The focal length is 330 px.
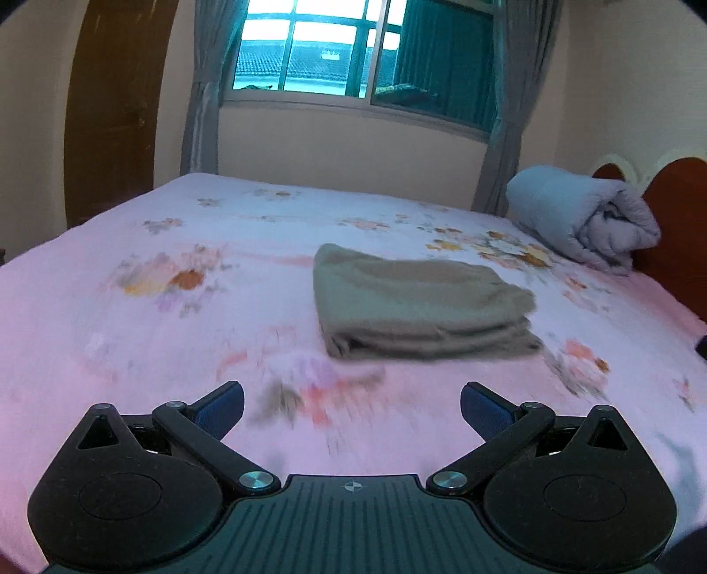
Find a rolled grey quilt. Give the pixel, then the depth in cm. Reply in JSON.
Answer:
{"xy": [583, 217], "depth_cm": 84.3}

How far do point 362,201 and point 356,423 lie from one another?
982 millimetres

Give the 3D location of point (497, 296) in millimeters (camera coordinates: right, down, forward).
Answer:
(199, -14, 434)

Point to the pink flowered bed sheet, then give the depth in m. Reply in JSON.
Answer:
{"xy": [132, 335], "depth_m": 0.312}

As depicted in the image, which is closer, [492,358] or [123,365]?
[123,365]

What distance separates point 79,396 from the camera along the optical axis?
214 millimetres

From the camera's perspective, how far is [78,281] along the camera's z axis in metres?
0.383

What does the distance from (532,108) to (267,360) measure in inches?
81.56

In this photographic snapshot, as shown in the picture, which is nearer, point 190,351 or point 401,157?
point 190,351

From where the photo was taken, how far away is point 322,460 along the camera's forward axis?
0.724 feet

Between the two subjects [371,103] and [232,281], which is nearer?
[232,281]

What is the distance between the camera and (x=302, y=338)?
36.4 cm

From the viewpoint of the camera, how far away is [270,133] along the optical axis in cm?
154.5

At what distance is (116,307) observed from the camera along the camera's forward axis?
35.3 cm

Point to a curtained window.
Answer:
[353, 58]

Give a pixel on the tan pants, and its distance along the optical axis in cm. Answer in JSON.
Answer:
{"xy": [420, 300], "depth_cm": 40.7}

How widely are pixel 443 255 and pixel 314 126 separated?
1.257m

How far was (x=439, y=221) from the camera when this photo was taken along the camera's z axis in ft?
3.366

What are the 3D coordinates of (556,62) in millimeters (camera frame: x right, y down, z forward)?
(1274, -1539, 1358)

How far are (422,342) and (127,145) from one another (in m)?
2.040

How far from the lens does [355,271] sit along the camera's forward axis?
46.2 centimetres
